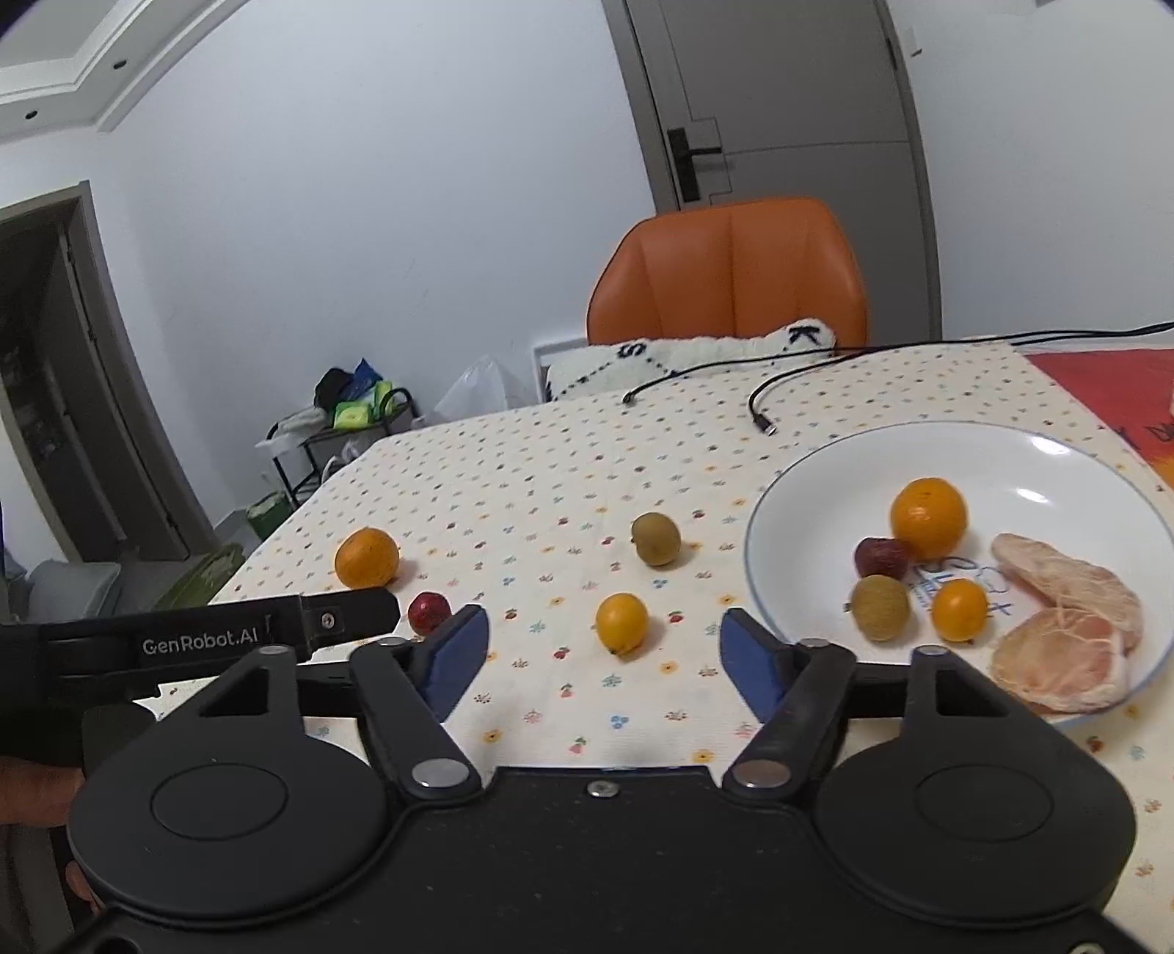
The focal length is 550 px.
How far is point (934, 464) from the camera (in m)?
0.261
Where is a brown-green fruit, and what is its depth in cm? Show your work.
Location: (655, 538)
Edge pixels: (645, 513), (668, 567)
Span in pixels = sqrt((668 - 645)^2 + (567 - 513)^2) = 59 px
Real span: about 3.1 cm
Distance from the camera = focal length * real span / span in pixels = 550 * 3.1 / 59 = 28.9 cm
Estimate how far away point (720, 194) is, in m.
1.461
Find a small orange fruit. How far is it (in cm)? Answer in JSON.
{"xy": [622, 622], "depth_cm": 23.3}
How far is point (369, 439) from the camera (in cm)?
186.6
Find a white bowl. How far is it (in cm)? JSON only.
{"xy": [808, 485], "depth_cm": 26.2}
